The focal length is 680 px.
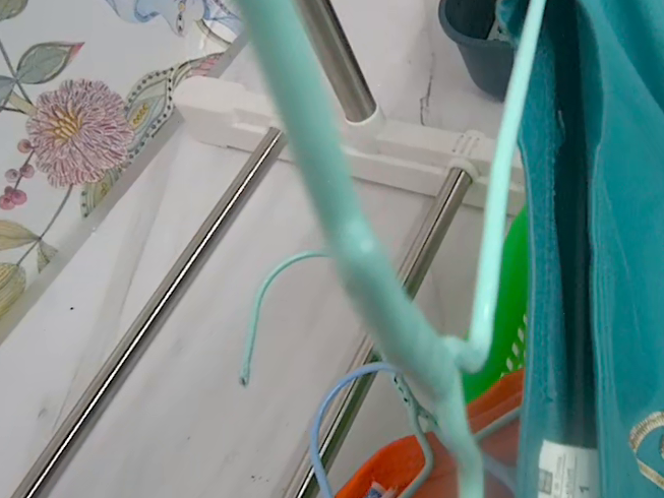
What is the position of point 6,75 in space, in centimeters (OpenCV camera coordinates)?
(-24.0, -12.7, 58.1)

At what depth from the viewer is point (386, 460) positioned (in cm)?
27.5

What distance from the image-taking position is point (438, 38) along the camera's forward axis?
0.571 m

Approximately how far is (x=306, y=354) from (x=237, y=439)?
0.199ft

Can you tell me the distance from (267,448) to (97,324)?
0.179m

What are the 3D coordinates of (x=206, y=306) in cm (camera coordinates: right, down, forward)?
(-8.0, 3.5, 50.6)

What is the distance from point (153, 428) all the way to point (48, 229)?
23.7 cm

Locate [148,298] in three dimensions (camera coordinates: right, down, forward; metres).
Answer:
(-0.123, 0.031, 0.532)

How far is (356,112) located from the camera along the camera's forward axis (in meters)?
0.458

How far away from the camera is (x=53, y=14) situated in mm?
596

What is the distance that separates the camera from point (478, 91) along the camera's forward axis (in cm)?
51.9

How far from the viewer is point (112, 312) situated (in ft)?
1.767

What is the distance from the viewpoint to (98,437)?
481mm

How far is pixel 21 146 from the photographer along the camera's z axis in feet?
1.969

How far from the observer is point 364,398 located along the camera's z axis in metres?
0.386
